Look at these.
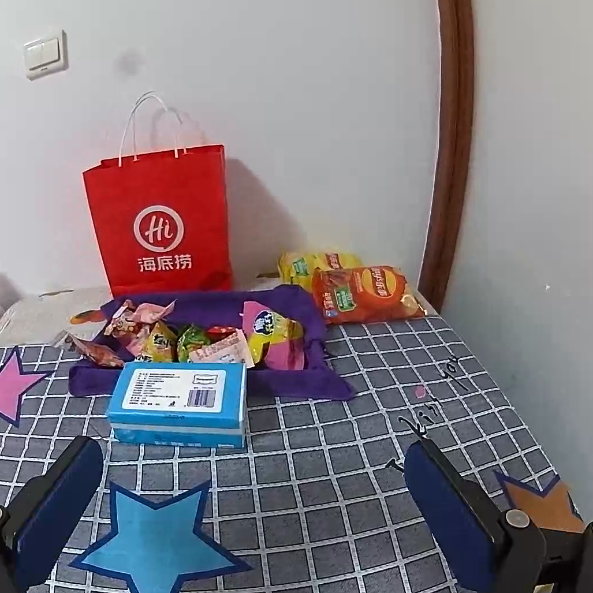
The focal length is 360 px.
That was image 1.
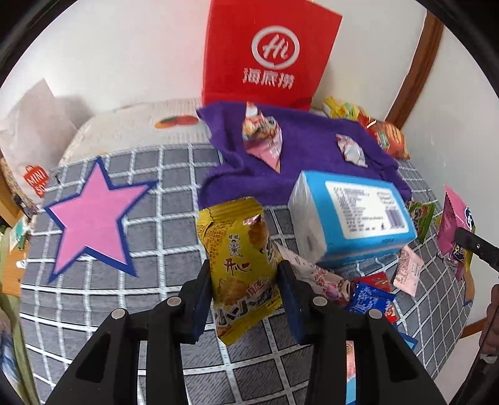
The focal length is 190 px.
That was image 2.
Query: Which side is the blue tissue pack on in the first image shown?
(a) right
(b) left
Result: b
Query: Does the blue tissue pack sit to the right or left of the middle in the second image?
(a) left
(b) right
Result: b
